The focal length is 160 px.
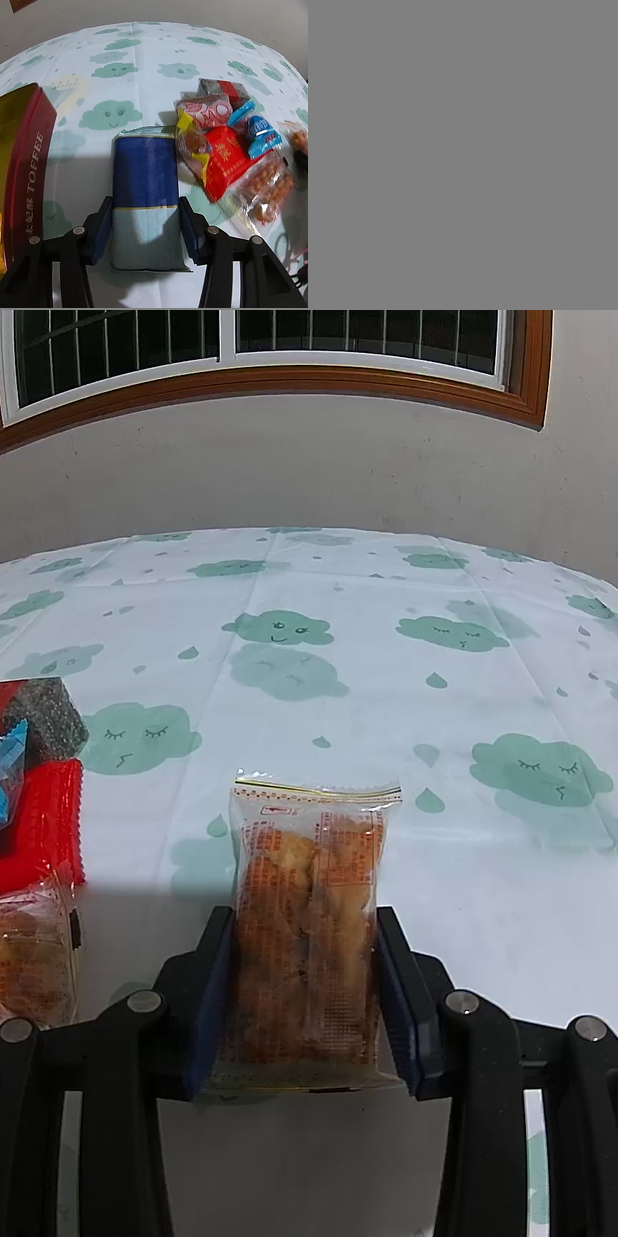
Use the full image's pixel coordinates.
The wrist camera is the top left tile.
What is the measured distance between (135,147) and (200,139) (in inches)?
2.01

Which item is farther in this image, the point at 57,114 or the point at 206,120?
the point at 57,114

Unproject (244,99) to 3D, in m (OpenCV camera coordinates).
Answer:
(0.101, -0.061, 0.145)

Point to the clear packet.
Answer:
(297, 138)

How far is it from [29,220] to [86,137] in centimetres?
9.9

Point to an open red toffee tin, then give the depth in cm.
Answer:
[30, 166], 10.7 cm

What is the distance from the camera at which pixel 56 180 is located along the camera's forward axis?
0.13 m

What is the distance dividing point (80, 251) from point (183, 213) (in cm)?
6.7

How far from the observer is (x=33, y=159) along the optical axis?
0.366 feet

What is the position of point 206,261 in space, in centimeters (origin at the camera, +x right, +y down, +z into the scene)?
(2.7, 5.4, 6.2)

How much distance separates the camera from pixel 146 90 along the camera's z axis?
0.606 ft

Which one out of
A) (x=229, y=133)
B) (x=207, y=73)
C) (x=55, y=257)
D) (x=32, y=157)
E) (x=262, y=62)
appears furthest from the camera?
(x=262, y=62)

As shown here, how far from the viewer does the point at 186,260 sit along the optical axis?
104 mm

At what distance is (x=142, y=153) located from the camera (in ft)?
0.40

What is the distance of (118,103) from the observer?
173mm

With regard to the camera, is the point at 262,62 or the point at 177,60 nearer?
the point at 177,60

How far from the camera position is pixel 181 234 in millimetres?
98

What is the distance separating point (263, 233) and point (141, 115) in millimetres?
180

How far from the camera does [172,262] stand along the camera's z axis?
0.282 ft
